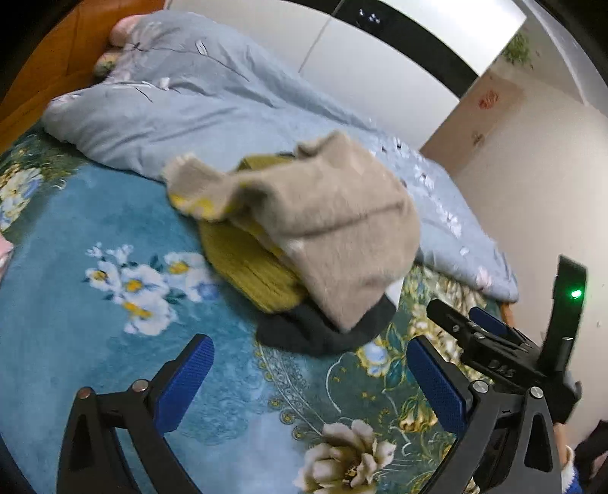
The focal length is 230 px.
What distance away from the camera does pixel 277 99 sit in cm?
70.5

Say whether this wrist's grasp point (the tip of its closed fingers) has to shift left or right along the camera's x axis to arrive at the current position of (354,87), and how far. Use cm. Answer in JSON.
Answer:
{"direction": "right", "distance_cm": 25.8}

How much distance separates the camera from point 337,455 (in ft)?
0.62

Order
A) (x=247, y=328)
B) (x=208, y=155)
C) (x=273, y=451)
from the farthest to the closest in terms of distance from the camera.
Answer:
(x=208, y=155)
(x=247, y=328)
(x=273, y=451)

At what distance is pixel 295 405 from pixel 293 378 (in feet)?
0.12

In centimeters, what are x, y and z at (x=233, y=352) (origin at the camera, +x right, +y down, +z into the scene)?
(-9.0, 11.3, 26.0)

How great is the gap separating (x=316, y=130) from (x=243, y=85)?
1.056 ft

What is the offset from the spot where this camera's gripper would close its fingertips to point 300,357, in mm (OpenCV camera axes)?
(-7, 91, 152)

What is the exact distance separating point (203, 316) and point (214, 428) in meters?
0.14

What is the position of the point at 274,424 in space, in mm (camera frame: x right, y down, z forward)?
(-38, 193, 222)

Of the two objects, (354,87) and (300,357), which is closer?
(300,357)

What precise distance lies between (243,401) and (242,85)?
87.7cm

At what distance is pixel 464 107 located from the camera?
1390 mm

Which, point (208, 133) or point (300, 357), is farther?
point (208, 133)

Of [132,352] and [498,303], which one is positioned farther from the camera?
[498,303]

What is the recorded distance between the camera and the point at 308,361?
0.923 ft

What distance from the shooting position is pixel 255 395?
23.7 cm

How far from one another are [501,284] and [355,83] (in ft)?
3.84

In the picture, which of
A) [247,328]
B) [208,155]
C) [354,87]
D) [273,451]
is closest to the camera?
[273,451]

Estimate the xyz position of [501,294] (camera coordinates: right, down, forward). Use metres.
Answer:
(0.524, 0.094, 0.461)

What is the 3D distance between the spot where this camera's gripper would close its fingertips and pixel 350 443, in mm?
198

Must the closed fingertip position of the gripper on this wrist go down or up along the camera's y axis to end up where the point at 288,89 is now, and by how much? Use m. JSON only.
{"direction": "up", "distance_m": 0.665}

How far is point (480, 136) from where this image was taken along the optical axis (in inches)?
54.25

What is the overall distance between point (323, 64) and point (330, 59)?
0.05 metres

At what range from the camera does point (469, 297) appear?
1.469 ft

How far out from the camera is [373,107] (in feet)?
3.52

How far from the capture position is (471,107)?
1344mm
